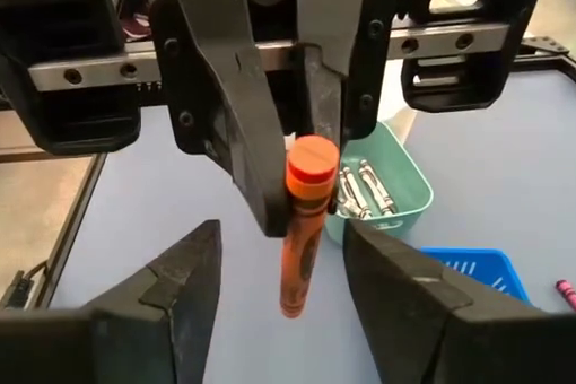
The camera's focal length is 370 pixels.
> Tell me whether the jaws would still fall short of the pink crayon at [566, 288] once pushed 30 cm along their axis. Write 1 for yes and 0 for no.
0
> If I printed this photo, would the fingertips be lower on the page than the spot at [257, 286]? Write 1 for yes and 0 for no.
0.
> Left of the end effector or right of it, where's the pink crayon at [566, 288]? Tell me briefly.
Confirmed: right.
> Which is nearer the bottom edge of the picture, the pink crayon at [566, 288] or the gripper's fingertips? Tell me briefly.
The pink crayon at [566, 288] is nearer the bottom of the picture than the gripper's fingertips.
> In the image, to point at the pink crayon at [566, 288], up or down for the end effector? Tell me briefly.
Camera frame says down.
